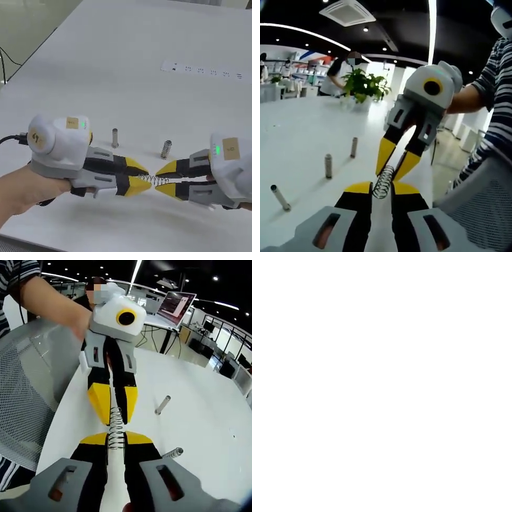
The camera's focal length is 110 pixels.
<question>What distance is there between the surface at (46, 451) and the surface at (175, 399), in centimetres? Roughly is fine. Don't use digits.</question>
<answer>thirty-five centimetres</answer>
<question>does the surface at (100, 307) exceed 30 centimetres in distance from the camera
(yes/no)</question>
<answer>no</answer>
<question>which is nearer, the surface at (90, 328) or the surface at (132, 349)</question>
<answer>the surface at (90, 328)</answer>
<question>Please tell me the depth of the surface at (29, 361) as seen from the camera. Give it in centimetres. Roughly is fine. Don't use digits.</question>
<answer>eighteen centimetres</answer>
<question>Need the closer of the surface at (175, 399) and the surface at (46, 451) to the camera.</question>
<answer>the surface at (46, 451)</answer>
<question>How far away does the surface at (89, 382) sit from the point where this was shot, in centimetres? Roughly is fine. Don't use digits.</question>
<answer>thirteen centimetres</answer>
